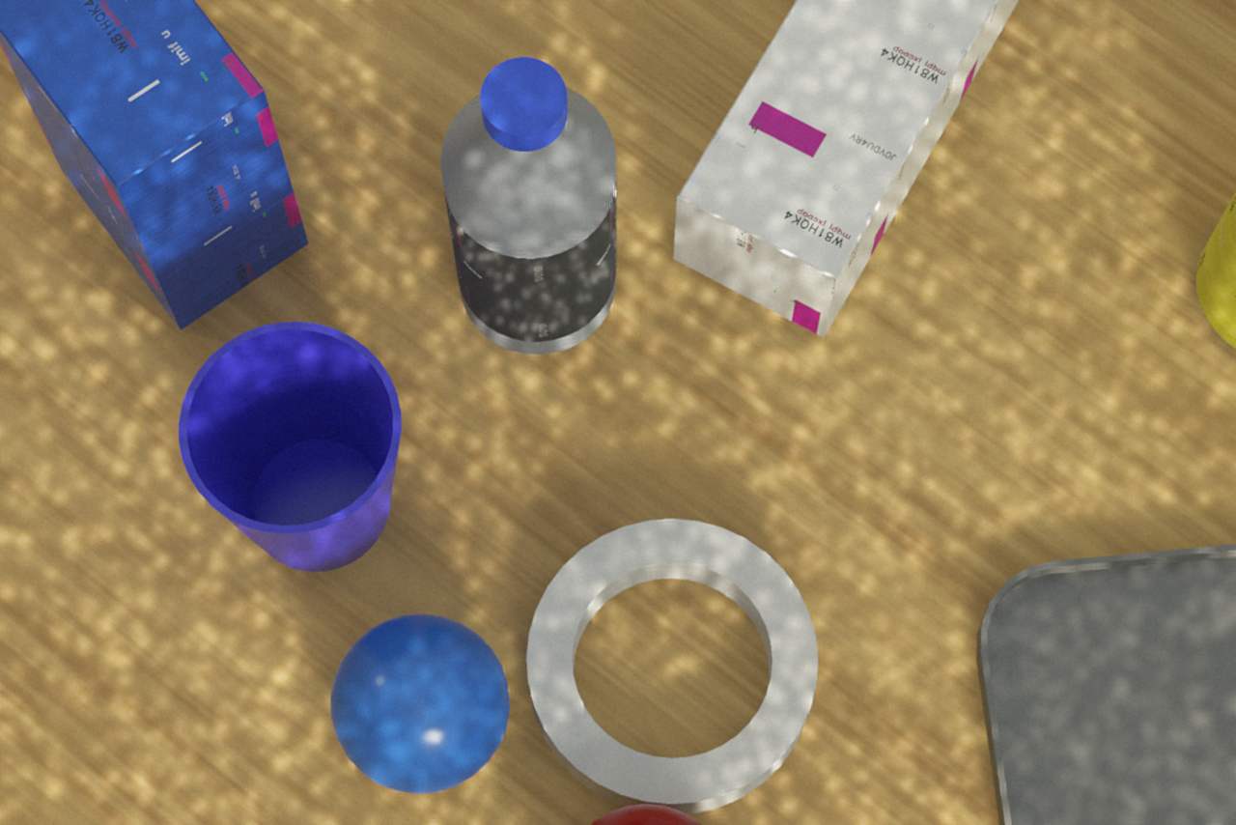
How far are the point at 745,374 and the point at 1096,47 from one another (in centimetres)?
20.8

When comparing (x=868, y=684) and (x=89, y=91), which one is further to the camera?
(x=868, y=684)

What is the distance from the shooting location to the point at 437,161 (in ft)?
3.62

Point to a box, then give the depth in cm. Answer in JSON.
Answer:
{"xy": [159, 140], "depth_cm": 94.6}

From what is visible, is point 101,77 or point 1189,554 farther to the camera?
point 1189,554

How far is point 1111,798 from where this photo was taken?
1.02m

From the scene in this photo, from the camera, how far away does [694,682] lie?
1.03m

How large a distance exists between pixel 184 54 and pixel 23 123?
0.18 meters

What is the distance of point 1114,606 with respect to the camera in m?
1.04

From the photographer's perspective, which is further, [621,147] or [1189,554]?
[621,147]

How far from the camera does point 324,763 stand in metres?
1.02

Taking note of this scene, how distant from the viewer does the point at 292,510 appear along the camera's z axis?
1051 mm

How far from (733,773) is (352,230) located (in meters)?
0.28

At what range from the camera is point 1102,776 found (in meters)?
1.02

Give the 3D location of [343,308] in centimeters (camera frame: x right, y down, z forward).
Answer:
(-11.1, -4.2, 108.3)

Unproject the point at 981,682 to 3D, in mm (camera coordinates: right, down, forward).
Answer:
(140, 104, 1029)

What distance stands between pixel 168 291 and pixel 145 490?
81 mm

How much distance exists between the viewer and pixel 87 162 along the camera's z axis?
980 millimetres
